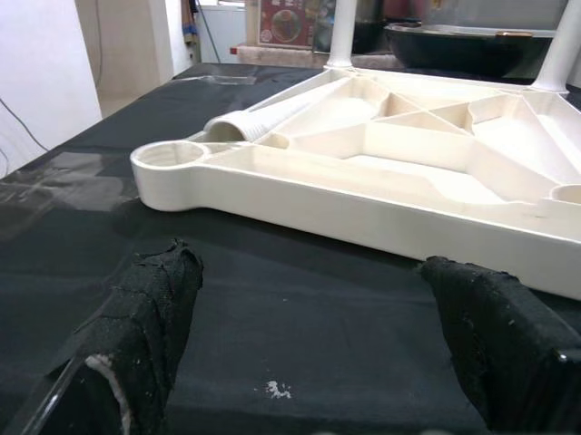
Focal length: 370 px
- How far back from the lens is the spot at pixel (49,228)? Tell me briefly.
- Roughly 244 millimetres from the viewpoint.
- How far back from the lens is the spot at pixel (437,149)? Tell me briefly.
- Roughly 330 millimetres from the viewpoint.
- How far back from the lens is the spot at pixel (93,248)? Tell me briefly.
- Roughly 227 millimetres from the viewpoint.
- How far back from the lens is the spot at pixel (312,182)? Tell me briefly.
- Roughly 254 millimetres from the viewpoint.
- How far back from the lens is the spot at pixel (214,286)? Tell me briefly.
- Roughly 201 millimetres from the viewpoint.
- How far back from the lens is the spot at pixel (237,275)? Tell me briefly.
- Roughly 210 millimetres from the viewpoint.
